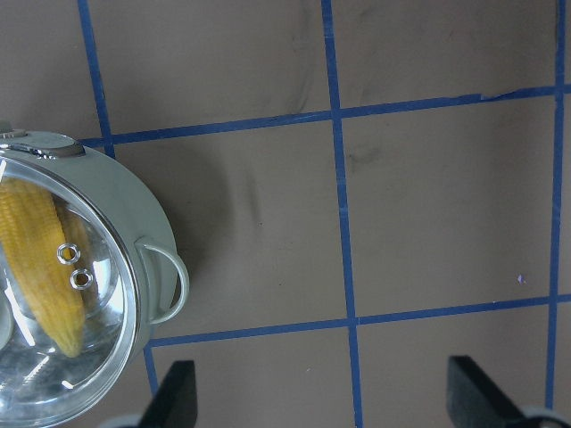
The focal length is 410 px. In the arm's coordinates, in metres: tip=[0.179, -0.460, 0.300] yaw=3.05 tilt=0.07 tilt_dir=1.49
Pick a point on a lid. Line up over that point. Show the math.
Lid: pixel (68, 299)
Where the gripper would land: (298, 222)
Gap right in the image ≈ -0.221 m
Gap up in the image ≈ -0.054 m
Image right, in the arm's axes = (cos(yaw), sin(yaw)) = (cos(3.05), sin(3.05)) = (-0.996, 0.091)
Image up, in the arm's axes = (-sin(yaw), cos(yaw)) = (-0.091, -0.996)
Move = gap right × image right + gap up × image up = -0.221 × (-0.996, 0.091) + (-0.054) × (-0.091, -0.996) = (0.225, 0.034) m
Goal = tip + move = (0.179, -0.460) + (0.225, 0.034) = (0.404, -0.426) m
Length of the move = √(0.225² + 0.034²) = 0.228 m
Lined up before the move (within 0.02 m)? 0.228 ≥ 0.02, so no
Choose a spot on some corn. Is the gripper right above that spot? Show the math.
Corn: pixel (32, 236)
Where the gripper would land: (298, 222)
Gap right in the image ≈ -0.240 m
Gap up in the image ≈ 0.009 m (measured parallel to the ground, though from here the point appears below the landing spot)
Image right, in the arm's axes = (cos(yaw), sin(yaw)) = (cos(3.05), sin(3.05)) = (-0.996, 0.091)
Image up, in the arm's axes = (-sin(yaw), cos(yaw)) = (-0.091, -0.996)
Move = gap right × image right + gap up × image up = -0.240 × (-0.996, 0.091) + 0.009 × (-0.091, -0.996) = (0.238, -0.031) m
Goal = tip + move = (0.179, -0.460) + (0.238, -0.031) = (0.417, -0.491) m
Length of the move = √(0.238² + (-0.031)²) = 0.240 m
Lined up (within 0.02 m)? 0.240 ≥ 0.02, so no
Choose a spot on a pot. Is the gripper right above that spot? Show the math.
Pot: pixel (92, 265)
Where the gripper would land: (298, 222)
Gap right in the image ≈ -0.202 m
Gap up in the image ≈ -0.026 m
Image right, in the arm's axes = (cos(yaw), sin(yaw)) = (cos(3.05), sin(3.05)) = (-0.996, 0.091)
Image up, in the arm's axes = (-sin(yaw), cos(yaw)) = (-0.091, -0.996)
Move = gap right × image right + gap up × image up = -0.202 × (-0.996, 0.091) + (-0.026) × (-0.091, -0.996) = (0.204, 0.008) m
Goal = tip + move = (0.179, -0.460) + (0.204, 0.008) = (0.383, -0.452) m
Length of the move = √(0.204² + 0.008²) = 0.204 m
Lined up (within 0.02 m)? 0.204 ≥ 0.02, so no
